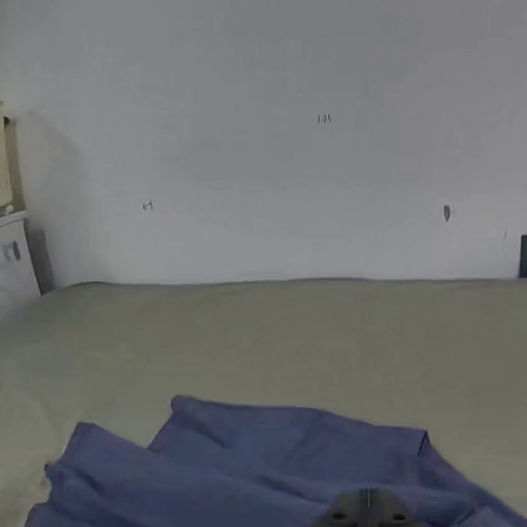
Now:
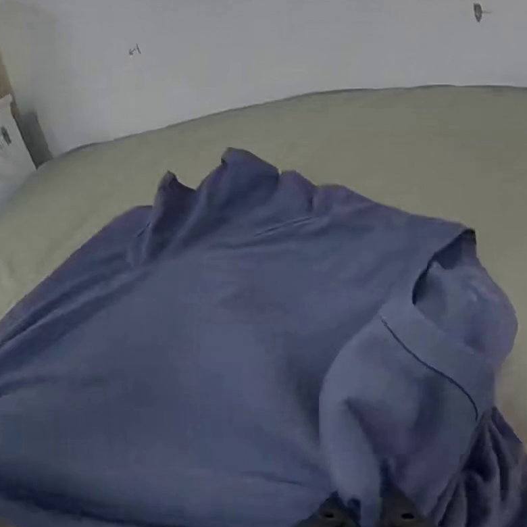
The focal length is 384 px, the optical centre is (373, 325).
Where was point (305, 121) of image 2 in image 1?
[304, 318]
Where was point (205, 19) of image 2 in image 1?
[215, 194]
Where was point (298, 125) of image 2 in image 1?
[299, 321]
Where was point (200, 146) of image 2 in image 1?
[215, 327]
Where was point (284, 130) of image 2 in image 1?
[289, 326]
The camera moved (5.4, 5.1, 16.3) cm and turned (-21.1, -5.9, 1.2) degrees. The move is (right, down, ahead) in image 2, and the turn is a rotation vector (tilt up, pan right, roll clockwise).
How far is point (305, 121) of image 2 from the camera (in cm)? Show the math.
In image 1: (304, 318)
Lens distortion: too large to triangulate
Depth ~ 63.0 cm
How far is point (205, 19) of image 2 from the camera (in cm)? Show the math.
In image 1: (215, 194)
Lens distortion: too large to triangulate
Depth ~ 76.4 cm
